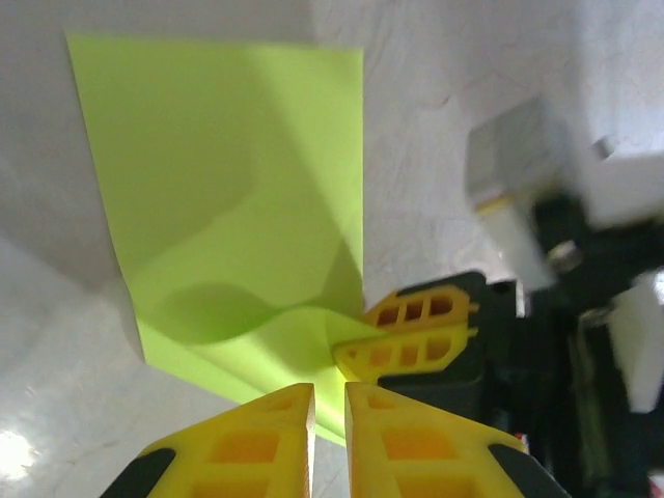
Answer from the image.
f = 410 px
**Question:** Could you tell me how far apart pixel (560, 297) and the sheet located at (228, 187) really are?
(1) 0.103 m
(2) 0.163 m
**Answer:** 1

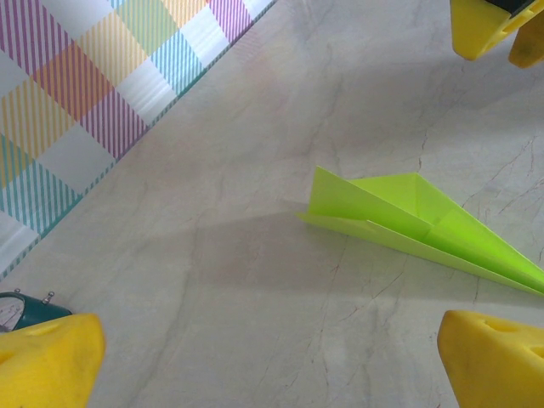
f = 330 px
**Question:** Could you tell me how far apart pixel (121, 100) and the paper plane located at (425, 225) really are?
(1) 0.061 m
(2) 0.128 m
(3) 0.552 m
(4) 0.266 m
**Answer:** 3

